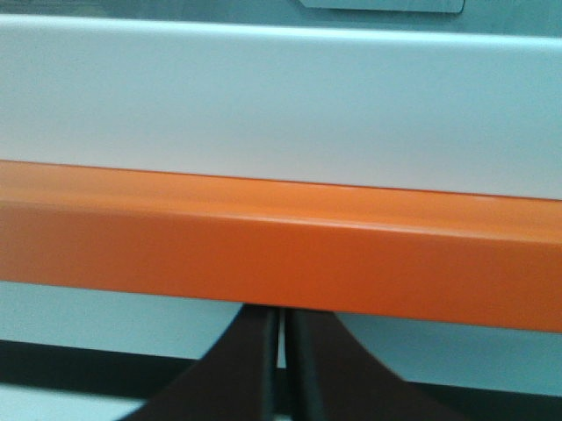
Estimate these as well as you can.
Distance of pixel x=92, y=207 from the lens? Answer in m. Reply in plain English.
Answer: Looks like 0.10 m.
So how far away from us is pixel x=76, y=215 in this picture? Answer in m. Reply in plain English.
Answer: About 0.10 m.
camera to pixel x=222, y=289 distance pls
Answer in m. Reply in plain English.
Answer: Estimated at 0.09 m.
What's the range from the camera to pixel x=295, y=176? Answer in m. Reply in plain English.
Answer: Around 0.11 m.
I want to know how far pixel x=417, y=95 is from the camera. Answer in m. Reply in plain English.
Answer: I'd estimate 0.10 m.
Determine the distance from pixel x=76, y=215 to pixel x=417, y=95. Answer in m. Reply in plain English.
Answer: ~0.08 m
